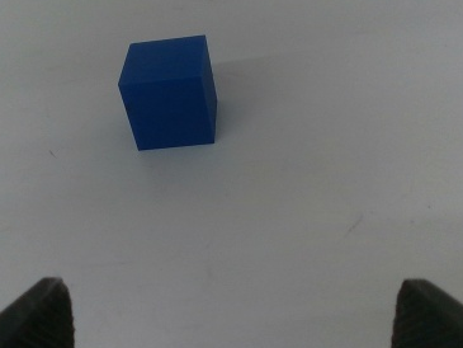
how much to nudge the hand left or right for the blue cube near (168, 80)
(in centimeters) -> left 2.6
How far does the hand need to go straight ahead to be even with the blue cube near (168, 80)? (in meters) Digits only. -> 0.228
